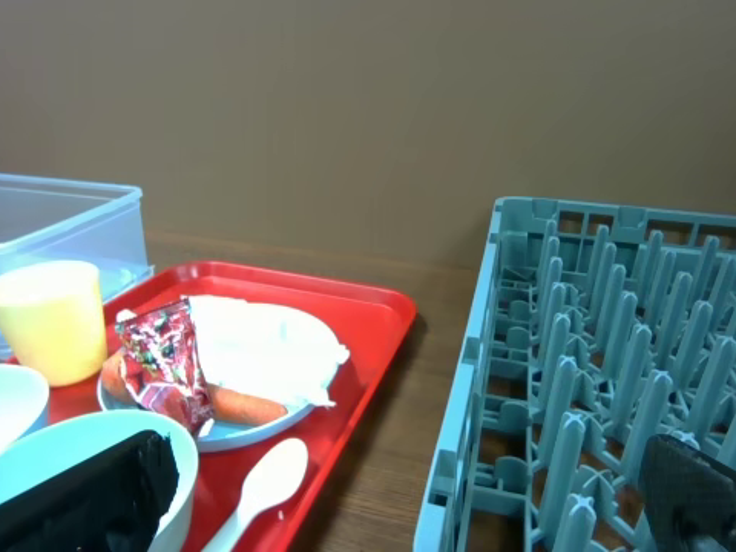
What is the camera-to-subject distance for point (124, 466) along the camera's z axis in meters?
0.082

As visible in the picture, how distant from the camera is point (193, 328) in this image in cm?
38.6

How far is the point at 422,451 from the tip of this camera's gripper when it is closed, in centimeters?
27.3

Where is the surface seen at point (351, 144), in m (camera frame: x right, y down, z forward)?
(-0.018, -0.160, 0.609)

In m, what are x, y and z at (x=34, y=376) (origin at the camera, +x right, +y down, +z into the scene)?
(-0.226, 0.068, 0.353)

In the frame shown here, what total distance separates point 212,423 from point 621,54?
1.660ft

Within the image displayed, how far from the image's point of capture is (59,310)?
0.395 m

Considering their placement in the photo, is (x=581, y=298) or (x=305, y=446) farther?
(x=581, y=298)

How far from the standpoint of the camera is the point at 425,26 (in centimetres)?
52.7

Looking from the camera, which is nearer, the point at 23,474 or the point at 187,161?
the point at 23,474

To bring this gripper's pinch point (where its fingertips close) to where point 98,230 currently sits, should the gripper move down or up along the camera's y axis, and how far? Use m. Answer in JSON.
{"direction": "up", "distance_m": 0.080}

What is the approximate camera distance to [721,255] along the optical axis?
0.487 m

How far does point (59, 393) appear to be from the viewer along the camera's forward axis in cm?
41.3

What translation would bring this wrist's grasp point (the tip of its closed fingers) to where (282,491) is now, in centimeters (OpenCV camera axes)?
(-5.9, 9.8, 21.5)

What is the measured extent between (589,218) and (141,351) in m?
0.465

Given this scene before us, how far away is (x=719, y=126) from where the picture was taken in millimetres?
480

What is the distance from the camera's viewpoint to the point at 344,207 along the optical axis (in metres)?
0.649

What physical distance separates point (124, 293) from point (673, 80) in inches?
23.86

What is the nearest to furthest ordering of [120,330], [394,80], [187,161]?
[120,330]
[394,80]
[187,161]

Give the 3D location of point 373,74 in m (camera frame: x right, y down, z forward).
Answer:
(0.007, -0.230, 0.566)

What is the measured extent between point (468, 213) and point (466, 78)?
0.508 feet

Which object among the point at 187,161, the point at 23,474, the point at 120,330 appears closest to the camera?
the point at 23,474

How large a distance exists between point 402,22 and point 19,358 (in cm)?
47.4

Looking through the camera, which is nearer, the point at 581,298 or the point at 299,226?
the point at 581,298

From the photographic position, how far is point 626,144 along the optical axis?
51.4cm

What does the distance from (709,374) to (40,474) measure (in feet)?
1.381

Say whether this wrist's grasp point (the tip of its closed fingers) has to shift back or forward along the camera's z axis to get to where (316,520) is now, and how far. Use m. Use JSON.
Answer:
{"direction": "forward", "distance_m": 0.208}
